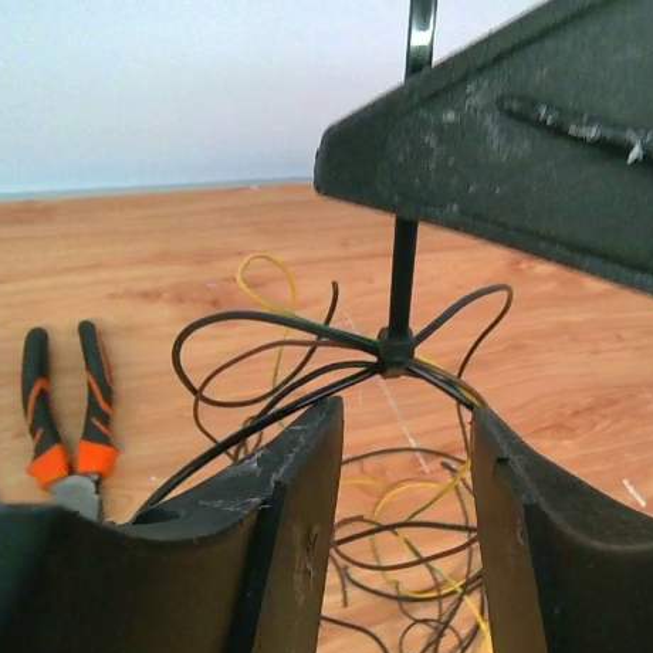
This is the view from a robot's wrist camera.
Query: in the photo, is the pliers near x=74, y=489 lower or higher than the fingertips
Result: The pliers near x=74, y=489 is lower in the photo.
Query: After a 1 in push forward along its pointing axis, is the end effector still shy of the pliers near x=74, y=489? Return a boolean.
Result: True
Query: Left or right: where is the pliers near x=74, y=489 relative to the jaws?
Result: The side of the gripper that the pliers near x=74, y=489 is on is the left.
